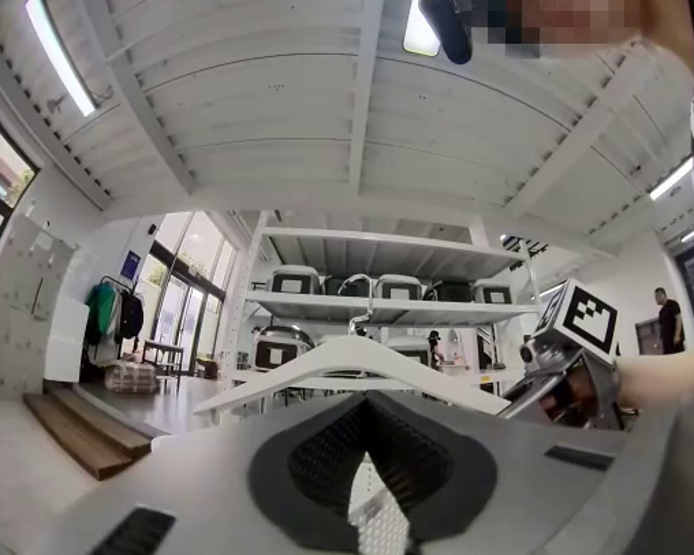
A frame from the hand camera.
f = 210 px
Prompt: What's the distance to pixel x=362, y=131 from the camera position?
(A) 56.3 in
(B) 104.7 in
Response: (A)

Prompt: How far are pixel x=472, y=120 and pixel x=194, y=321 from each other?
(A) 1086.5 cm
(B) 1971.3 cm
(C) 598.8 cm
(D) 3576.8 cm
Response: (C)

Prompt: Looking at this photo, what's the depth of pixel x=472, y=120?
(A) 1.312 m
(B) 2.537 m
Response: (A)

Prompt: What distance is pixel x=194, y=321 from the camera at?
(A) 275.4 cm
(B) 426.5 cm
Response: (B)

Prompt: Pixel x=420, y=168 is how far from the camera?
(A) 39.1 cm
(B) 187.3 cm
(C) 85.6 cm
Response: (B)

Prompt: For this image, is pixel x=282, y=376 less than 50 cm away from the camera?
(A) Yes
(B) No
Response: (A)

